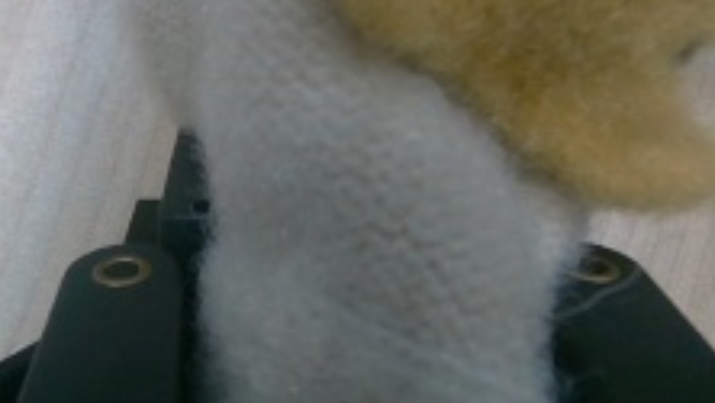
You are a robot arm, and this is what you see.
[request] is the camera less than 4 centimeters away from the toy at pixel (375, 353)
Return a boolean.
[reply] false
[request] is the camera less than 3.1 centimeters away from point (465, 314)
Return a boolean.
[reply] false
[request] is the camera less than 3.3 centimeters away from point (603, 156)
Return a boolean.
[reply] false
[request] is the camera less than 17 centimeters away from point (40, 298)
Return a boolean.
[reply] true
